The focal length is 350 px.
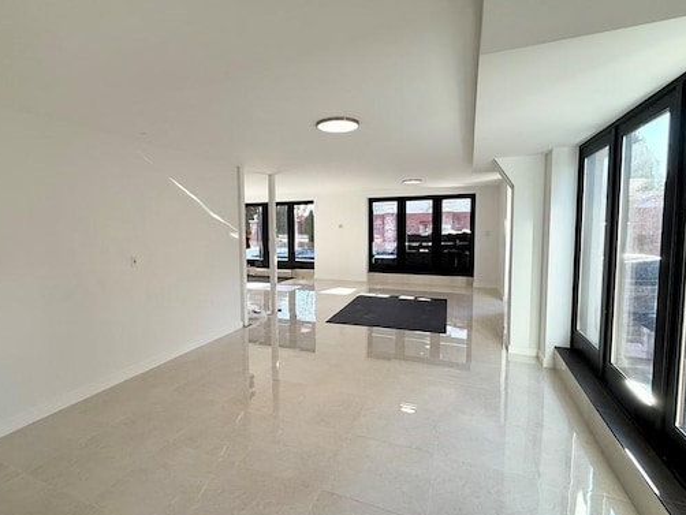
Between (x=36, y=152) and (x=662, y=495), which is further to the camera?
(x=36, y=152)

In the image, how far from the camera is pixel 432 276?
8.83m

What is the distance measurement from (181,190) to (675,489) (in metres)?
4.35

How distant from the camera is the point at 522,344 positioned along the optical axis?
4060 mm

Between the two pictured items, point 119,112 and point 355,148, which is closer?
point 119,112

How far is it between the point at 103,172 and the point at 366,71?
2496mm

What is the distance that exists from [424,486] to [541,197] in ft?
10.3

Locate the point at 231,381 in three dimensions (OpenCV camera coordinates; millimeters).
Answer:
(-1049, 1148, 3235)

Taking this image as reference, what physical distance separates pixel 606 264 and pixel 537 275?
944 mm

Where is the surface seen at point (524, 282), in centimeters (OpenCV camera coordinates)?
(194, 26, 401)

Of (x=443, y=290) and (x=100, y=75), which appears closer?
(x=100, y=75)

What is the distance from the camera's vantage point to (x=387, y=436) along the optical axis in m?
2.46

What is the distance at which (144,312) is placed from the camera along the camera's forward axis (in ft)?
11.4

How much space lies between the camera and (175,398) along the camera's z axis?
9.55 feet

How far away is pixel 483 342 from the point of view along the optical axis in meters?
4.53

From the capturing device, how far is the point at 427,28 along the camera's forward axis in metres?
1.57

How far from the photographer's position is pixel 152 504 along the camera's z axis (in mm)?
1793

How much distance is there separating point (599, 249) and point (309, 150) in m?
2.93

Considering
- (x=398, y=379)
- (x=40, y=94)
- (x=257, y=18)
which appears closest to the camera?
(x=257, y=18)

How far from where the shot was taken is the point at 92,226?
2.92 metres

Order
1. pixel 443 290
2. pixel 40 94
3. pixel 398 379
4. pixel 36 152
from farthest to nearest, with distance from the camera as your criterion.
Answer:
pixel 443 290, pixel 398 379, pixel 36 152, pixel 40 94

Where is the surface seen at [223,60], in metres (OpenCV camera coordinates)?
(-0.62, -1.01, 1.76)

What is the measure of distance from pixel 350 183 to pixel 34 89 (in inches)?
217
